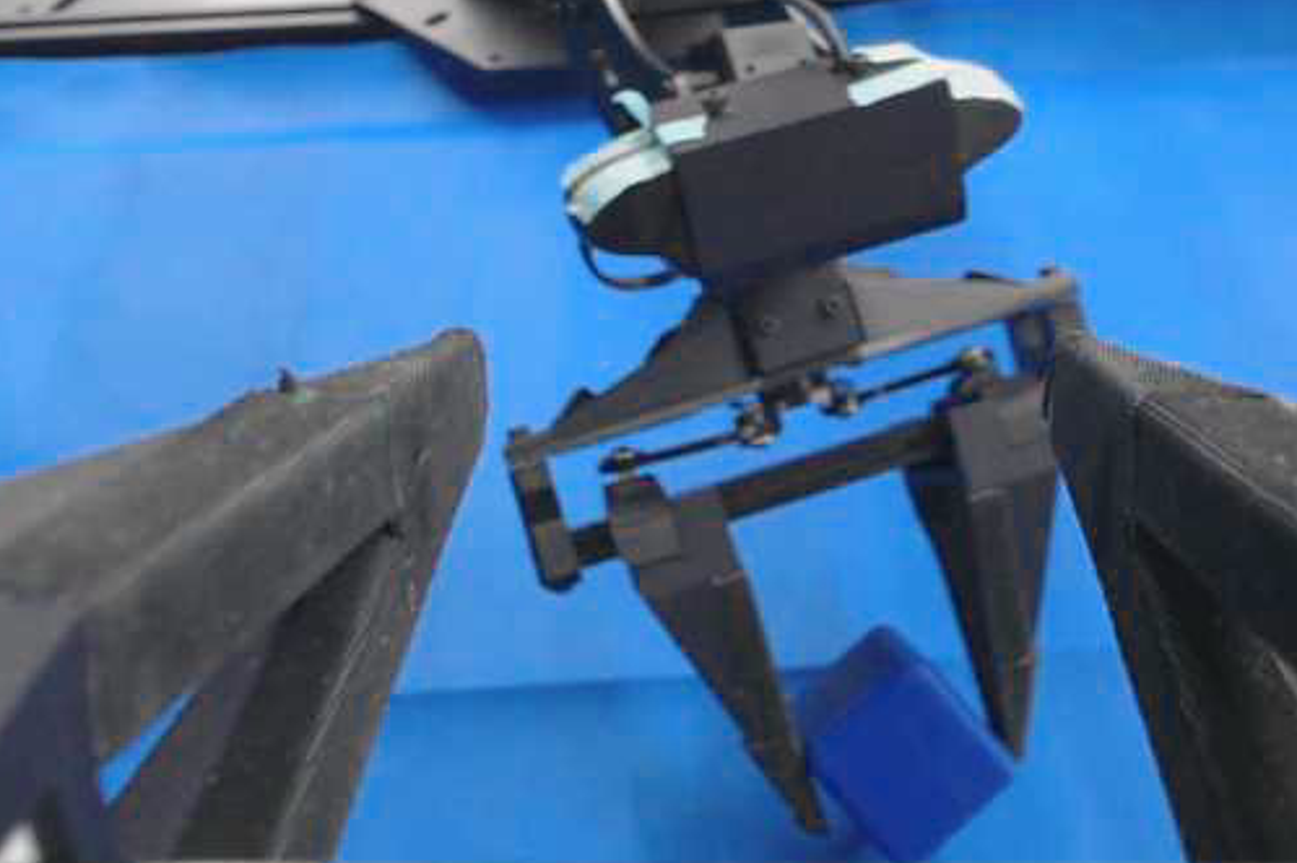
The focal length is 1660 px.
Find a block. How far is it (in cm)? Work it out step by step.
Pixel: (908, 744)
Edges: (826, 671), (965, 822)
Apparent size = √((965 − 826)² + (822 − 671)²) = 205 px
True size ≈ 5.0 cm
Depth = focal length × true size / apparent size = 1660 × 5.0 / 205 = 40.5 cm
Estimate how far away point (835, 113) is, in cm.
33.6
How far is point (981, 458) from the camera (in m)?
0.382
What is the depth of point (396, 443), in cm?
14.0
